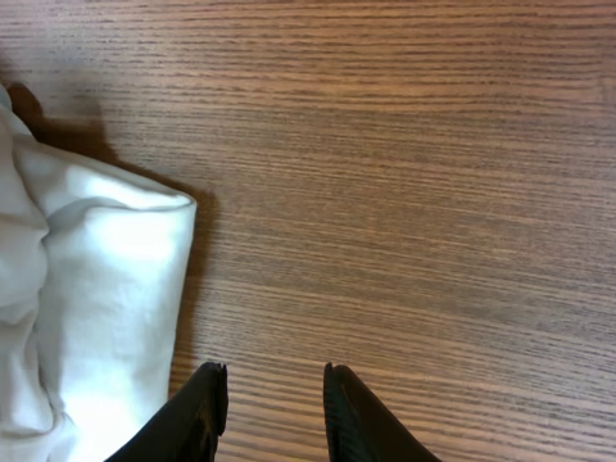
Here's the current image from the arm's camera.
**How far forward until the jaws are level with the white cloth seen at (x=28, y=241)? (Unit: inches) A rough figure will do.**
4 inches.

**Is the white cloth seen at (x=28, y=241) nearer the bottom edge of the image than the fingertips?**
No.

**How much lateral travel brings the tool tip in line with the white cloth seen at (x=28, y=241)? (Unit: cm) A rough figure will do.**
Left 11 centimetres.

